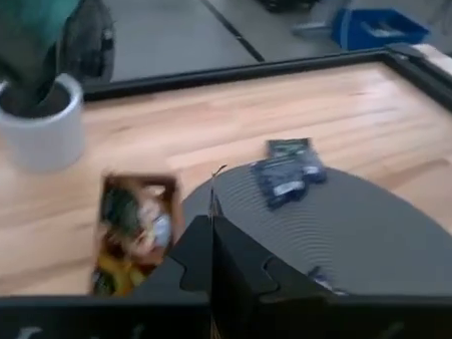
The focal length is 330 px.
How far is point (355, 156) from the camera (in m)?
0.47
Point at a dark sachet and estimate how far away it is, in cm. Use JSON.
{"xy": [296, 148], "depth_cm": 44.6}
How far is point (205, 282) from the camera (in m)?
0.06
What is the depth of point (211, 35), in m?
2.64
